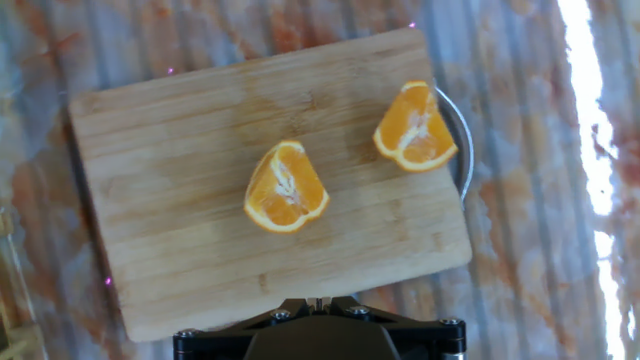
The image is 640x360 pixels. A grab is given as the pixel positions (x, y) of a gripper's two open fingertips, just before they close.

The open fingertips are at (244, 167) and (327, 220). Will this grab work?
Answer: Yes

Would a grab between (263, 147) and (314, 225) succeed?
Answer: Yes

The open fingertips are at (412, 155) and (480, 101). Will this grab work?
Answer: No

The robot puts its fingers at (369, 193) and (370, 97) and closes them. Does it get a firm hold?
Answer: No

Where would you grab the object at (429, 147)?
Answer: [[392, 85], [419, 178]]

